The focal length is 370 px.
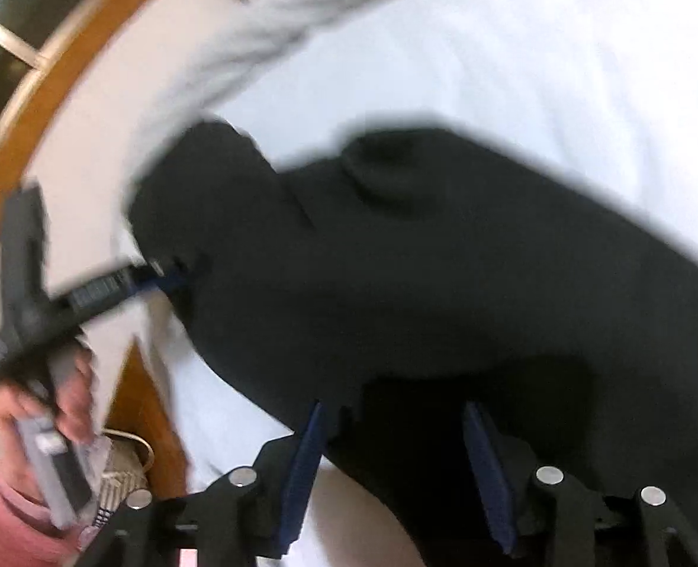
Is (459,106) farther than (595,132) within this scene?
Yes

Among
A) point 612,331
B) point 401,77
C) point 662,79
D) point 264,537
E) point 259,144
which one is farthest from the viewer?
point 259,144

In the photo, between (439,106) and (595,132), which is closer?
(595,132)

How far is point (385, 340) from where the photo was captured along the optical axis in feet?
0.49

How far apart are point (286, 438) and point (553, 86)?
24.3cm

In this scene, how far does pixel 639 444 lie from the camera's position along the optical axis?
8.8cm

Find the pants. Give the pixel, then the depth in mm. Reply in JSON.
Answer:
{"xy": [483, 277], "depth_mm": 137}

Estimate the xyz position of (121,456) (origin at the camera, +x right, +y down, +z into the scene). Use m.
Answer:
(-1.060, 0.736, 1.272)

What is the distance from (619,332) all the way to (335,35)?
455 mm

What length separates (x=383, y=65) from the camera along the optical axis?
11.60 inches

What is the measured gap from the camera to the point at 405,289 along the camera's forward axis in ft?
0.49

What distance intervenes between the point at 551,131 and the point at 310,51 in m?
0.35

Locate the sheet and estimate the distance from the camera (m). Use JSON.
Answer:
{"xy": [571, 40], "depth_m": 0.192}

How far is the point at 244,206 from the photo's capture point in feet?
0.73

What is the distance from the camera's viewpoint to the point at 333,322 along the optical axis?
163mm

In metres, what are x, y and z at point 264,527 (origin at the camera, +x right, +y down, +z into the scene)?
(-0.019, 0.050, 0.062)

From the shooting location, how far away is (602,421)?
9.9 cm

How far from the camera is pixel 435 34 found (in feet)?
0.92

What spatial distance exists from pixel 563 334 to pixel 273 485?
0.11m
